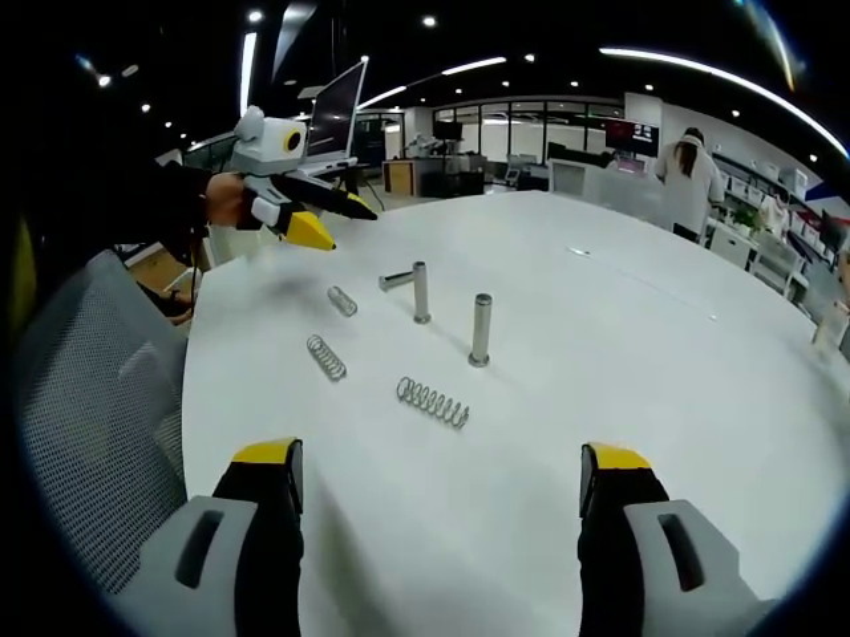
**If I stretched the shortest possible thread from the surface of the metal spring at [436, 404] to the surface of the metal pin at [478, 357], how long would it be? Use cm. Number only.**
4.1

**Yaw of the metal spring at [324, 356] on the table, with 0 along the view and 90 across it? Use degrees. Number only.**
40

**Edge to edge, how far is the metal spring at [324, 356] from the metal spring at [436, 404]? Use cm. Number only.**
4.5

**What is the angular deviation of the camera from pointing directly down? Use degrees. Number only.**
56

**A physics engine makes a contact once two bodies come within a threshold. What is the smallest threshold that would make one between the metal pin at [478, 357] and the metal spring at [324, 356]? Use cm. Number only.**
9.8

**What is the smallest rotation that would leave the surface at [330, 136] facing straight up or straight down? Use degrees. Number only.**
78

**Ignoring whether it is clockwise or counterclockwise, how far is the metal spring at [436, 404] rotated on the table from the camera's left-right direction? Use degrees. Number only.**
35

